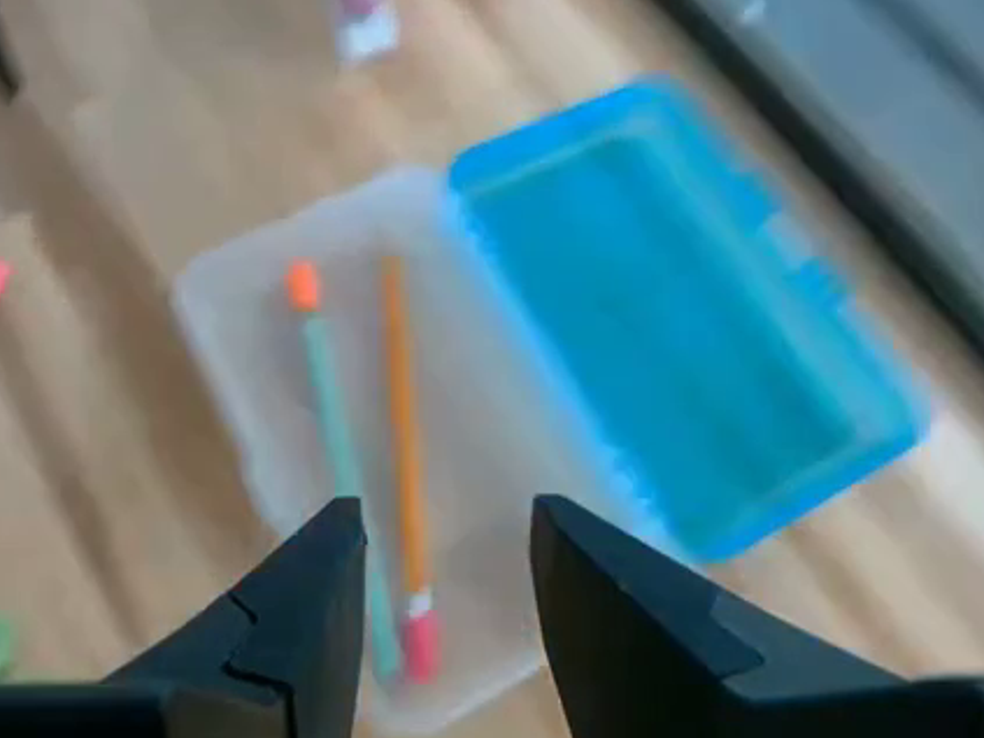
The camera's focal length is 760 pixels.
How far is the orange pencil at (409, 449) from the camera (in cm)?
34.4
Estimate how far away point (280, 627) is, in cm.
6.8
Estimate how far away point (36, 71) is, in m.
0.401
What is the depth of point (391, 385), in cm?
34.7
